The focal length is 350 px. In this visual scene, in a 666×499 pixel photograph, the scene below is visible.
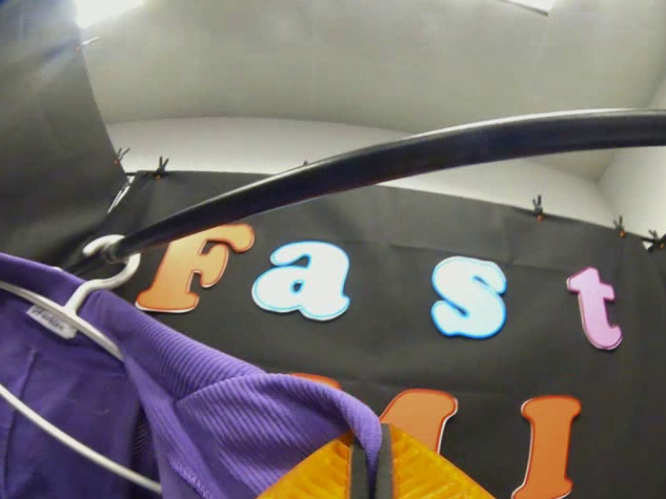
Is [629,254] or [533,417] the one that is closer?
[533,417]

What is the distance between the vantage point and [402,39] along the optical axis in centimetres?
123.3

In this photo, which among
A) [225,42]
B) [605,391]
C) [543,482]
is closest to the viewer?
[543,482]

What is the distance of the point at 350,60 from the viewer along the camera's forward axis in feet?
4.51

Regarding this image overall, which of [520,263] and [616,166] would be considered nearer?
[520,263]

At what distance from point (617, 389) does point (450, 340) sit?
15.74 inches

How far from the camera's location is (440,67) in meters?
1.32

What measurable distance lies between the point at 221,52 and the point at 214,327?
156.8cm

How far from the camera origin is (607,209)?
1.47 meters

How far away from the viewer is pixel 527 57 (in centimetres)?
114.2

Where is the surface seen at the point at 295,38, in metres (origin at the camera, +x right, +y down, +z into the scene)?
(-0.204, -1.134, 1.292)

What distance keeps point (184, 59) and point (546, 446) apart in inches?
84.36

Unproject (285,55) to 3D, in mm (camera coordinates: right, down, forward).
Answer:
(-251, -1077, 1379)

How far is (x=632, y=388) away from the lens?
437mm

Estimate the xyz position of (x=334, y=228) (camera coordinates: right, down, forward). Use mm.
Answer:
(2, -50, 698)

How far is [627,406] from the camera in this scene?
41.1cm

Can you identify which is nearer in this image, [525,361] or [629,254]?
[525,361]

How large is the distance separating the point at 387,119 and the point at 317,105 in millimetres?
377

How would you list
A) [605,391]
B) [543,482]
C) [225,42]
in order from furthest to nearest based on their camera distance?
[225,42]
[605,391]
[543,482]

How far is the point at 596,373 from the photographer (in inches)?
18.54

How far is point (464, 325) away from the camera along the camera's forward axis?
553mm

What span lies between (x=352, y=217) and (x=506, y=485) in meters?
0.65

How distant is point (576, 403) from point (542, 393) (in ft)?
0.27
